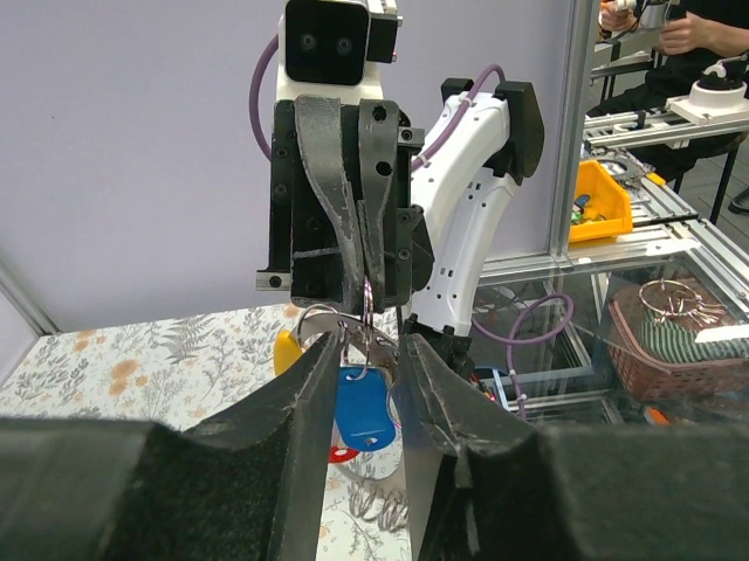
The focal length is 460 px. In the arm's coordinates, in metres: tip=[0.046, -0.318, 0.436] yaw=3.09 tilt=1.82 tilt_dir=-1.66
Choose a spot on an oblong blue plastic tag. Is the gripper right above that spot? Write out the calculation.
Oblong blue plastic tag: at (363, 411)
Where the gripper would land: (369, 362)
Offset right in the picture ≈ -0.004 m
Offset up in the picture ≈ -0.009 m
Picture right, in the arm's axes = (cos(yaw), sin(yaw)) = (cos(3.09), sin(3.09)) = (-0.999, 0.052)
Picture up, in the arm's axes = (-sin(yaw), cos(yaw)) = (-0.052, -0.999)
Move = offset right × picture right + offset up × picture up = -0.004 × (-0.999, 0.052) + (-0.009) × (-0.052, -0.999) = (0.004, 0.009) m
Goal = tip + move = (0.046, -0.318) + (0.004, 0.009) = (0.050, -0.309) m
Distance to move = √(0.004² + 0.009²) = 0.010 m
Lined up (within 0.02 m)? 0.010 < 0.02, so yes
